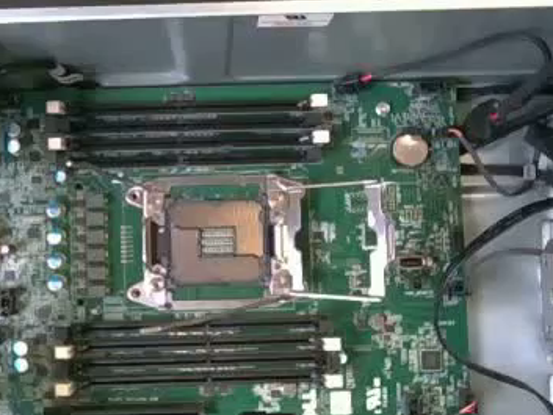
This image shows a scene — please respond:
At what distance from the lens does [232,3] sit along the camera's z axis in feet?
0.678

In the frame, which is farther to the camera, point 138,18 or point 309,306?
point 309,306

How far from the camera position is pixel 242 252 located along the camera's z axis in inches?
14.00

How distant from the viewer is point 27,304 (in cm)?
34.5

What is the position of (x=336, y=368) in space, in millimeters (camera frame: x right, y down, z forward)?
(32, 88, 343)

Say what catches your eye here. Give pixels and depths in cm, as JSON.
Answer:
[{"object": "motherboard", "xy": [378, 328], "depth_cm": 36.2}]

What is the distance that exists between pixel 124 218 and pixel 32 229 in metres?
0.054

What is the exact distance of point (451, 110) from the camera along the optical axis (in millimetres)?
371

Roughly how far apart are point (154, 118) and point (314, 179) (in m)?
0.099

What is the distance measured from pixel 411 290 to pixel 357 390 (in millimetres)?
65

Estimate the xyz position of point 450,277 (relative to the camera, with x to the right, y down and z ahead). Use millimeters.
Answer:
(98, 40, 363)

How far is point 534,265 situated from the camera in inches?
15.14

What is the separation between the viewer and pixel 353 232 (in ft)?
1.194

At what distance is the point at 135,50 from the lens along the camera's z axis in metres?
0.288

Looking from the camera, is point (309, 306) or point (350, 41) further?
point (309, 306)

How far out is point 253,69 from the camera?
0.332 metres

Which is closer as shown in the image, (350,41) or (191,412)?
(350,41)

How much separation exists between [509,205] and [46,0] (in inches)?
11.50
